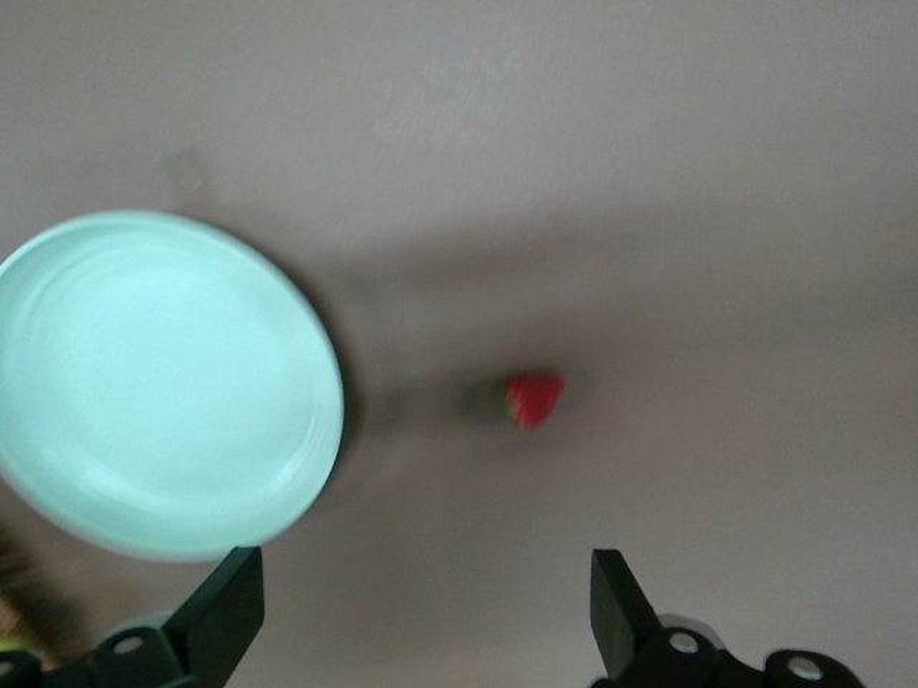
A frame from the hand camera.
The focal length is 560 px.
Q: Which lateral side of the fingertips, as seen in the photo, is the red strawberry seen at x=531, y=393 on?
A: right
Q: Answer right or left: which side of the gripper is the pale mint-green plate seen at x=174, y=394 on in the image?
A: left
Q: The gripper should steer clear of the red strawberry seen at x=531, y=393. Does that mean moving down or up in the image?
A: down
